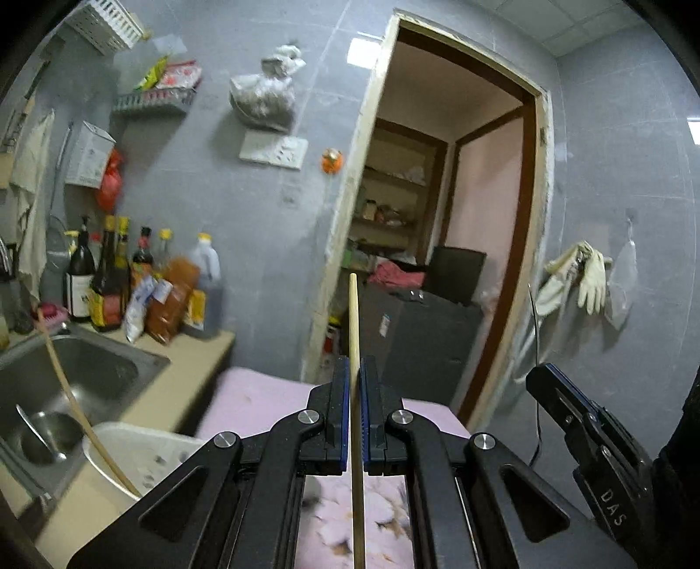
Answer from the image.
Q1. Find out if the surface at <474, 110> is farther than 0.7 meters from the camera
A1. Yes.

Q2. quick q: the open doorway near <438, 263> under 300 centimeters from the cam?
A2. Yes.

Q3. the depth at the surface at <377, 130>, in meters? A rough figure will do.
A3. That's 1.85 meters.

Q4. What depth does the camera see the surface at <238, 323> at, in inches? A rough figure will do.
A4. I'd estimate 27 inches.

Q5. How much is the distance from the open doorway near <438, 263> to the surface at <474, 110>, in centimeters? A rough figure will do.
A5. My estimate is 125 centimeters.

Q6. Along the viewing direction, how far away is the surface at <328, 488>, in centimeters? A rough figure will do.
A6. 27 centimeters.

